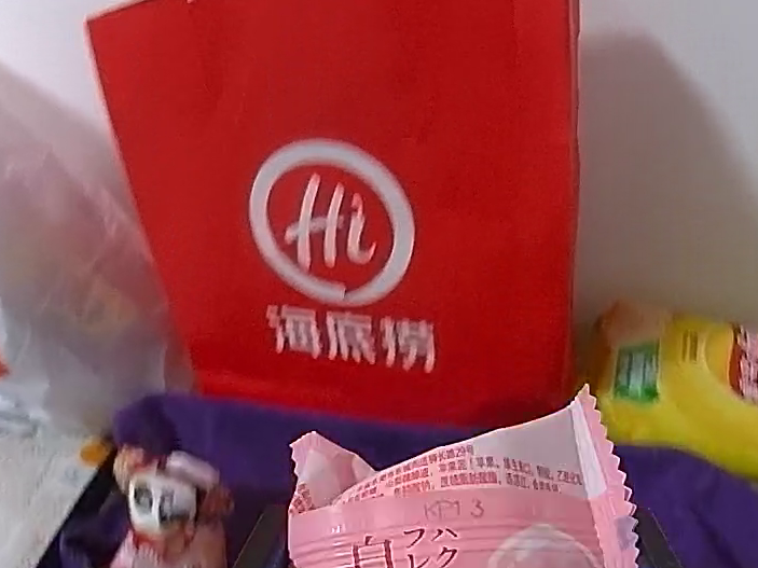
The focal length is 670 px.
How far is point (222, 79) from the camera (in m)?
0.263
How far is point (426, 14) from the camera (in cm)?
22.9
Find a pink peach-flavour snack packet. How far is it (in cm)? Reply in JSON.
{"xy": [490, 550], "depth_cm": 9.6}
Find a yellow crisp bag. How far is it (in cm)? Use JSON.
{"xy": [742, 399], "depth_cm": 35.7}
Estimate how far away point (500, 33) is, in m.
0.227
